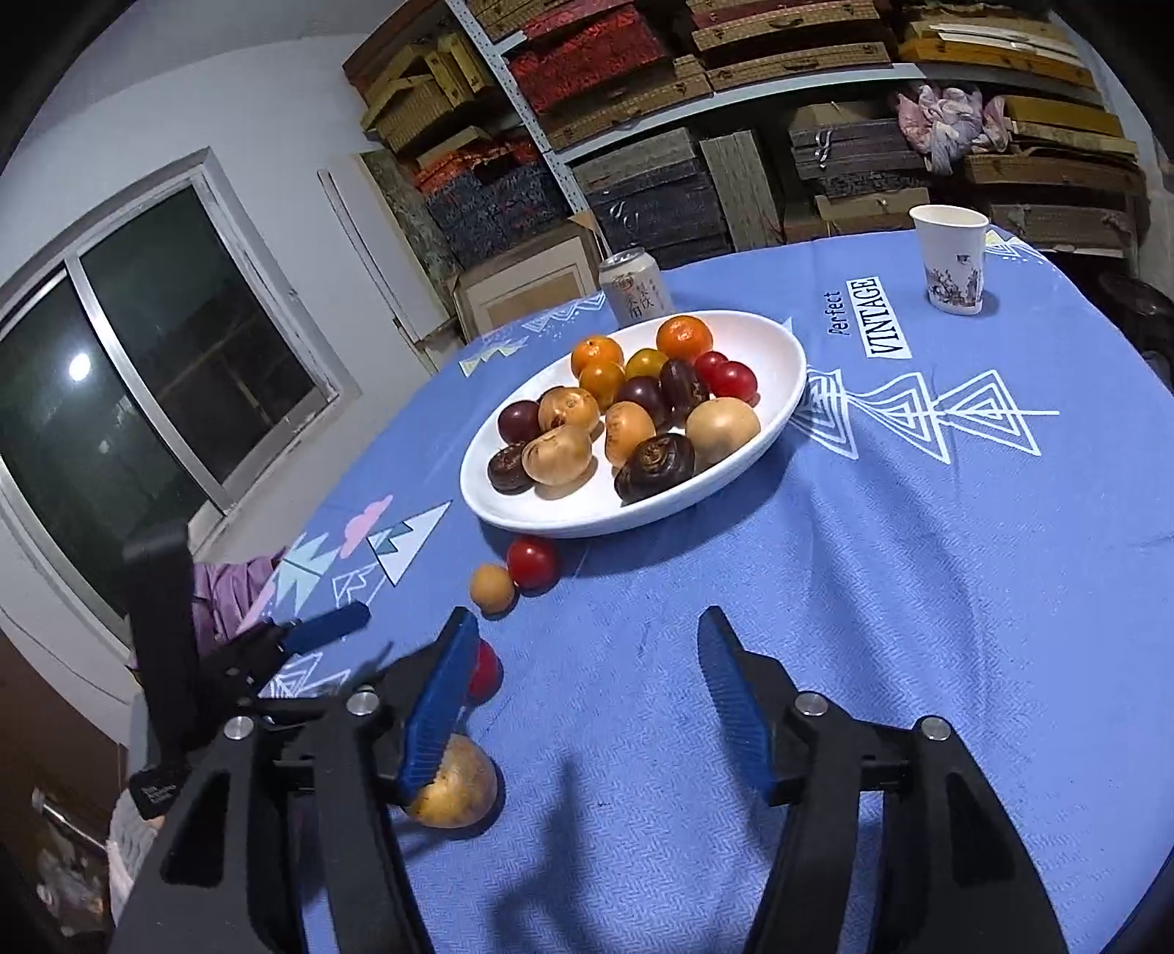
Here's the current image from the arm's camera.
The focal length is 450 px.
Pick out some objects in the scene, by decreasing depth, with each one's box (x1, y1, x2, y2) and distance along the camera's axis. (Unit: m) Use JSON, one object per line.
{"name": "beverage can", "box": [599, 247, 674, 327], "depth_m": 0.421}
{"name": "small orange fruit", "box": [570, 335, 624, 379], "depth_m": 0.375}
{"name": "small orange fruit", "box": [579, 360, 626, 411], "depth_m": 0.345}
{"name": "dark brown vegetable", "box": [497, 400, 542, 444], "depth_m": 0.344}
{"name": "small orange fruit", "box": [656, 315, 714, 363], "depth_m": 0.332}
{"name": "brown onion", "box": [539, 387, 600, 434], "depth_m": 0.323}
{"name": "dark brown vegetable", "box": [487, 442, 534, 494], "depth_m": 0.316}
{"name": "red tomato", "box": [694, 351, 729, 390], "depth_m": 0.301}
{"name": "dark brown vegetable", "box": [615, 376, 670, 431], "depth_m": 0.292}
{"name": "white oval plate", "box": [460, 310, 806, 538], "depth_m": 0.285}
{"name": "brown onion", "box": [522, 424, 593, 487], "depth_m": 0.283}
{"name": "dark brown vegetable", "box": [660, 359, 710, 426], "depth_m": 0.281}
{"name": "red tomato", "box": [707, 361, 758, 403], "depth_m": 0.276}
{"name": "brown onion", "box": [605, 401, 656, 467], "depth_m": 0.267}
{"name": "red tomato", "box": [506, 536, 559, 590], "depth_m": 0.247}
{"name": "dark brown vegetable", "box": [614, 433, 696, 503], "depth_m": 0.235}
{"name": "red tomato", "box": [467, 639, 501, 705], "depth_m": 0.211}

